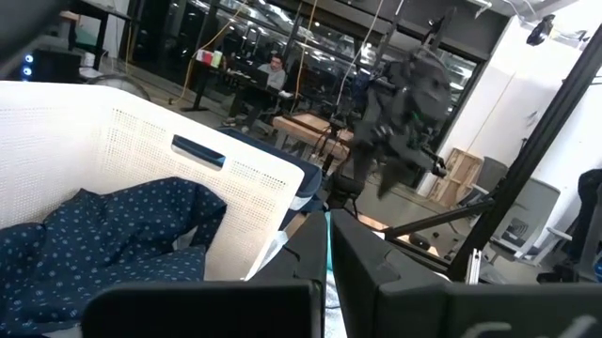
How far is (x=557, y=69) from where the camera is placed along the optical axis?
3.631 meters

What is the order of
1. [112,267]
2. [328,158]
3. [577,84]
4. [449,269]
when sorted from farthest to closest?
[328,158] → [449,269] → [577,84] → [112,267]

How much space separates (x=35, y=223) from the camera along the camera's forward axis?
1.172 ft

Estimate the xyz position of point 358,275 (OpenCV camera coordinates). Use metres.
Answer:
(0.013, 0.024, 0.070)

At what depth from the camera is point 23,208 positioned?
361 millimetres

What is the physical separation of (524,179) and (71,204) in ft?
2.896

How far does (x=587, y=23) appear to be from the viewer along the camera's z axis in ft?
11.234

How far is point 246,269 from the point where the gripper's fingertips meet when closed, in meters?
0.331

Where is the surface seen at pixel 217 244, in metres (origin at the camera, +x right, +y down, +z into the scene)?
(-0.117, 0.099, 0.415)

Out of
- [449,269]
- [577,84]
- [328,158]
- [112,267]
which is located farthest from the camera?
[328,158]

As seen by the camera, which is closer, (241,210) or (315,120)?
(241,210)

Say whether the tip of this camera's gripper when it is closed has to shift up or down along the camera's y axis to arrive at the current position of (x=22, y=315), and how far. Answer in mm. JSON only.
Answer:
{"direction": "down", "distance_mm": 93}

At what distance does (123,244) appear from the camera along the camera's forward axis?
37.4 cm

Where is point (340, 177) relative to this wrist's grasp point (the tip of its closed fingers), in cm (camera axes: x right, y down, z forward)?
(9.0, -0.3, 69.8)

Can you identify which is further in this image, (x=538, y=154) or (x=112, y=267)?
(x=538, y=154)

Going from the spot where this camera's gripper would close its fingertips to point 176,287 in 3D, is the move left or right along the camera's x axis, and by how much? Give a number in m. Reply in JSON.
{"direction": "left", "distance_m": 0.025}

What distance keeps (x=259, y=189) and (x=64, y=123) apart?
25.0 cm

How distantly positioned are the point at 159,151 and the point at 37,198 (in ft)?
0.501

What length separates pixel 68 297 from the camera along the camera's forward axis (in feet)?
0.882

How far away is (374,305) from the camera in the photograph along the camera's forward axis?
61 millimetres

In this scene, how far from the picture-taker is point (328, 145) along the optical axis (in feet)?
6.883

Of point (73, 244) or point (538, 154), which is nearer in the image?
point (73, 244)

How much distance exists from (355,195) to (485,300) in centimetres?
81.1

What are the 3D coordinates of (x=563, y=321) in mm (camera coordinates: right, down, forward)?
(32, 18, 37)

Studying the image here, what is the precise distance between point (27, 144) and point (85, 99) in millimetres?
82

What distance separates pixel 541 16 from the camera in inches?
139.42

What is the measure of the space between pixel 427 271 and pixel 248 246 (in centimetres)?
36.6
